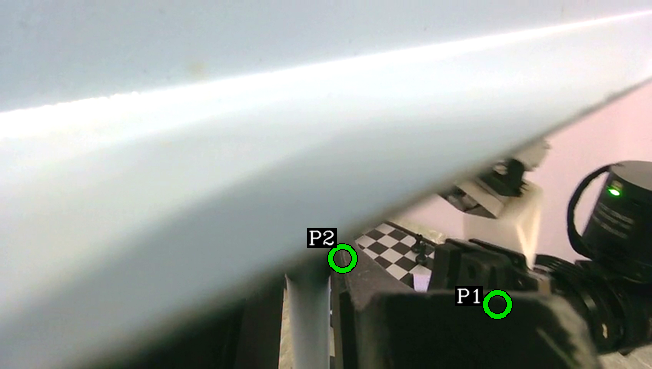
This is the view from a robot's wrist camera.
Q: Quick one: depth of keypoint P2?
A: 9.8cm.
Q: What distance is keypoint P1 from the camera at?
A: 3.4cm.
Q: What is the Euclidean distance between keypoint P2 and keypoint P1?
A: 6.7cm.
